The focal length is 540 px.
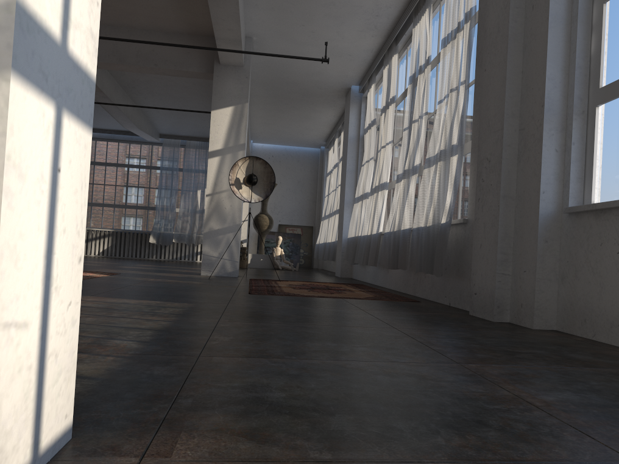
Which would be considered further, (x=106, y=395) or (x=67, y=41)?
(x=106, y=395)

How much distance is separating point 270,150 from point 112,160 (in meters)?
4.99

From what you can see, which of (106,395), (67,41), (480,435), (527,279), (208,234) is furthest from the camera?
(208,234)

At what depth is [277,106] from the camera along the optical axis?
13189mm

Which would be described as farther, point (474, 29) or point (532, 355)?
point (474, 29)

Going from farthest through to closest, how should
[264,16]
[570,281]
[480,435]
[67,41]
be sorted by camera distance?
[264,16] → [570,281] → [480,435] → [67,41]

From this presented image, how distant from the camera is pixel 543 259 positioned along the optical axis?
12.3 ft

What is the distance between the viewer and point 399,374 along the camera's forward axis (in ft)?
6.67

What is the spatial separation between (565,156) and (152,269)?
25.9 feet

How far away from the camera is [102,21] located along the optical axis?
29.0ft

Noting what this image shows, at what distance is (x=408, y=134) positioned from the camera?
23.8 feet

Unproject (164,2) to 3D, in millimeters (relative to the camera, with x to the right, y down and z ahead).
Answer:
(-2092, -3326, 7984)

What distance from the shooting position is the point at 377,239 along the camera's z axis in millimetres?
8129

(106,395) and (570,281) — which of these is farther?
(570,281)

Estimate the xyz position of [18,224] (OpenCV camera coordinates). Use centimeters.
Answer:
(-47, -1, 89)

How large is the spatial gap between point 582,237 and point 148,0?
273 inches

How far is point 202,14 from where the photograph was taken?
8.32 metres

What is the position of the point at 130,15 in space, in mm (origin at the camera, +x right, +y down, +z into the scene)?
(-2760, -3343, 8541)

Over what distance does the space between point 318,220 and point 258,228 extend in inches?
132

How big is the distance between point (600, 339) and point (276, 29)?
23.1 feet

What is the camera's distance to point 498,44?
4349 millimetres

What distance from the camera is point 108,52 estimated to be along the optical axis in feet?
29.4

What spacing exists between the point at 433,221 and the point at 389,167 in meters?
2.91
